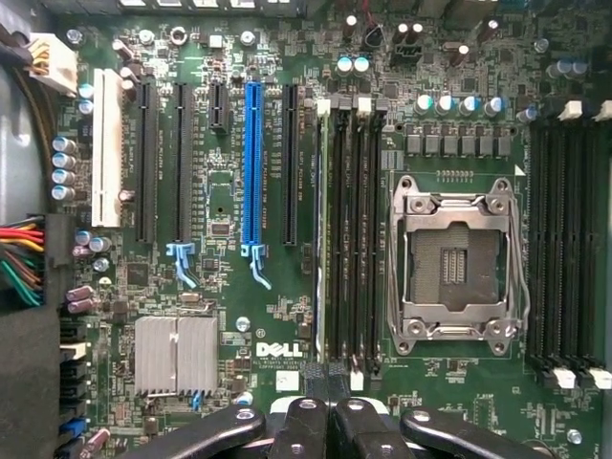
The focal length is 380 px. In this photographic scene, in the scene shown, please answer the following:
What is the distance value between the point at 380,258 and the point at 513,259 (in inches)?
3.05

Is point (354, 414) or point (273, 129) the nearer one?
point (354, 414)

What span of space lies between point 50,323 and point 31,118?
11.3 centimetres

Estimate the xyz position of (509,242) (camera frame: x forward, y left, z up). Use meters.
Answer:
(0.212, -0.116, -0.005)

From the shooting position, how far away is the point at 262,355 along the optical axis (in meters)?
0.217

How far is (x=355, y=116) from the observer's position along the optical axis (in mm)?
208

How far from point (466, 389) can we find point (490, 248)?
8.4cm

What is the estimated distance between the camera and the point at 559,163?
0.214 metres

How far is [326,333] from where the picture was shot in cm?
21.4

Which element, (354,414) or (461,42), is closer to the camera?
(354,414)

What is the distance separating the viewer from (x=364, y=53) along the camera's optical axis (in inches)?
8.54

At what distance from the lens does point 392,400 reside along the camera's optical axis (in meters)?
0.218

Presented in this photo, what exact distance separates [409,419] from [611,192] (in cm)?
21.3

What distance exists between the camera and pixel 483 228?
21.0 centimetres

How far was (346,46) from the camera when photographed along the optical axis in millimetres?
217

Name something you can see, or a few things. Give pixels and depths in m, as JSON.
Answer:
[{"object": "socket", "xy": [455, 258], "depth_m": 0.215}, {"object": "ram", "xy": [319, 239], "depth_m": 0.212}]

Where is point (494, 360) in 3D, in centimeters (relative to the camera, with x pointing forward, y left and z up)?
(21.8, -11.1, -7.4)
